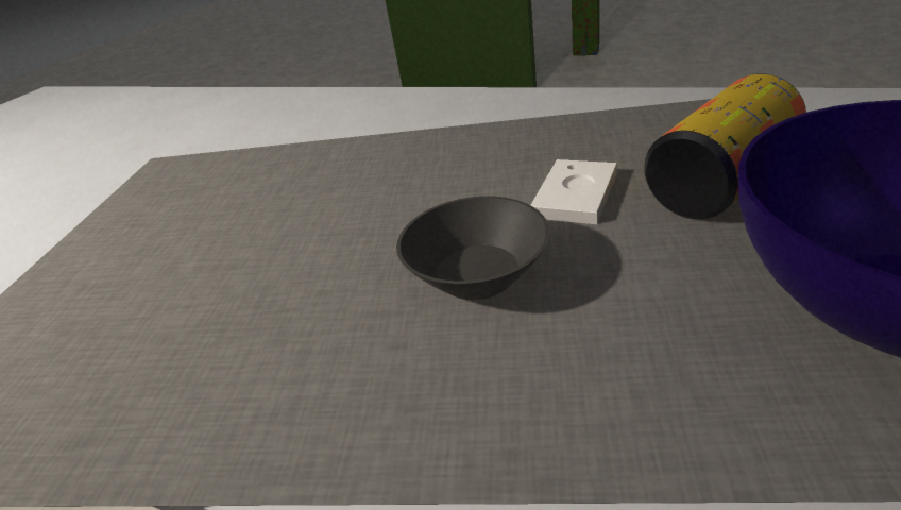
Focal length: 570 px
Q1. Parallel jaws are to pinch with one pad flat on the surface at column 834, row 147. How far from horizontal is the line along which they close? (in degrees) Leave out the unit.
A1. 18

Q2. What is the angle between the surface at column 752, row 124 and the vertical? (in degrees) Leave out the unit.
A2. 50

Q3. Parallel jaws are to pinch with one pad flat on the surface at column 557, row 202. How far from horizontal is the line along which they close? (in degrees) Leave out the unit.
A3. 90

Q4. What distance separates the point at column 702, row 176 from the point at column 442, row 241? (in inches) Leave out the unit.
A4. 7

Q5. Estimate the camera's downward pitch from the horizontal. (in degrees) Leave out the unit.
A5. 35

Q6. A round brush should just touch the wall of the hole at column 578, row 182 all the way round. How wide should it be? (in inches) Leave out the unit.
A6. 1

